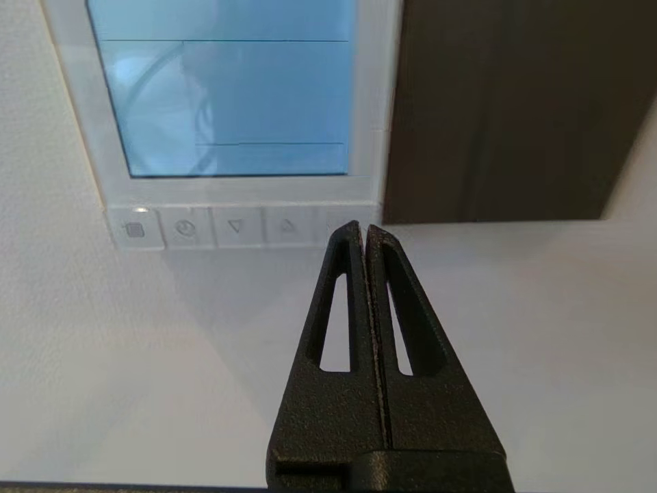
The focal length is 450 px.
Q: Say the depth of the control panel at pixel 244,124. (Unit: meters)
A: 0.130 meters
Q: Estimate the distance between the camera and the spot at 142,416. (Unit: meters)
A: 0.208 meters
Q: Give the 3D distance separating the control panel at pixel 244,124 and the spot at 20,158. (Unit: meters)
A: 0.076 meters
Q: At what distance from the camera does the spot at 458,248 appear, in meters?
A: 0.170 meters
